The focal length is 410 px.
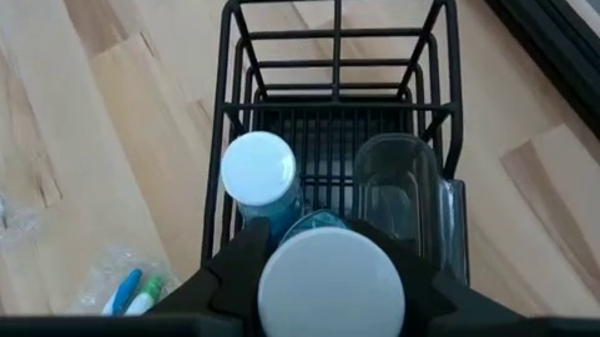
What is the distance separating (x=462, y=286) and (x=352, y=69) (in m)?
0.182

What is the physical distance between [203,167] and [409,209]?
13.1cm

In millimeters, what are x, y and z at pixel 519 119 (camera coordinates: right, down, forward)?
(116, -26, 223)

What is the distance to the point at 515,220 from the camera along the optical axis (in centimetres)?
21.1

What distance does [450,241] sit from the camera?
0.392ft

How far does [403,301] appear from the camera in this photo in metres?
0.066

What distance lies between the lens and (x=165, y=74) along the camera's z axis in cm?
24.2

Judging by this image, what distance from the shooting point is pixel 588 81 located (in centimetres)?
20.7

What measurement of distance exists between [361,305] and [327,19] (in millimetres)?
211

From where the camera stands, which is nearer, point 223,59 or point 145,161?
point 223,59

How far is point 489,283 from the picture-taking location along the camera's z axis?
0.204 metres

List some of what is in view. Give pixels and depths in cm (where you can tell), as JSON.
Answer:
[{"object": "white-capped tube", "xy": [258, 170], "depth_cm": 11.9}, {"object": "clear cup", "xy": [401, 182]}, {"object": "round white cap", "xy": [332, 288], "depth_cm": 6.7}, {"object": "caddy", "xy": [334, 126], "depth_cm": 21.2}]

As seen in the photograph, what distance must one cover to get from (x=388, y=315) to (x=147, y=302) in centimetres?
17.0

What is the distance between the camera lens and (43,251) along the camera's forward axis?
0.718ft

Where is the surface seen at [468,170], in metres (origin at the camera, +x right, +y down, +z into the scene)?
(0.087, 0.001, 0.218)

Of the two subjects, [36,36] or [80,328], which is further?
[36,36]

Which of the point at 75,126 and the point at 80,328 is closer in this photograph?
the point at 80,328

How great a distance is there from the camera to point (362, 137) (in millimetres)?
211
